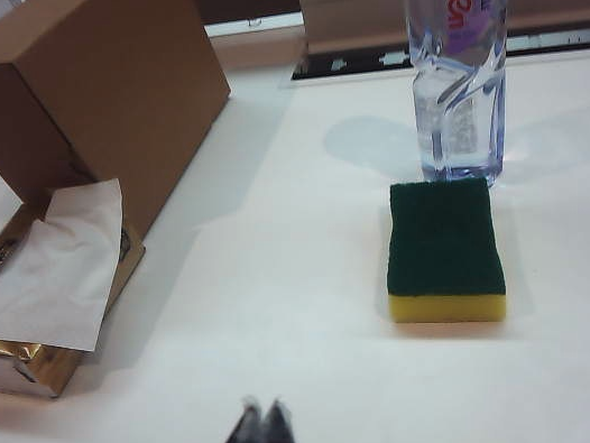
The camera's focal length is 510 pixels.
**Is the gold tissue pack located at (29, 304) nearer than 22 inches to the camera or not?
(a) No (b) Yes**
(b)

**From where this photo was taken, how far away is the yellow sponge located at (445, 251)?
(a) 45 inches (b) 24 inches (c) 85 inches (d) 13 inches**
(d)

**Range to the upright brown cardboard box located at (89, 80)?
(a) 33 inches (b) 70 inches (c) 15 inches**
(c)

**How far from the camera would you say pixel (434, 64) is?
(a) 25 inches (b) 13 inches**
(b)

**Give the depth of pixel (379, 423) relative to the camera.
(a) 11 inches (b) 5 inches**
(a)

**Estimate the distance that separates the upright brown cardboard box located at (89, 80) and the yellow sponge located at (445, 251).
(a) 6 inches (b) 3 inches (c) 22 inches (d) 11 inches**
(d)

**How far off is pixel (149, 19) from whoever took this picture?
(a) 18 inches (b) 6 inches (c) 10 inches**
(a)

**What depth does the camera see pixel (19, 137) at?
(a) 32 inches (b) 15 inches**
(b)

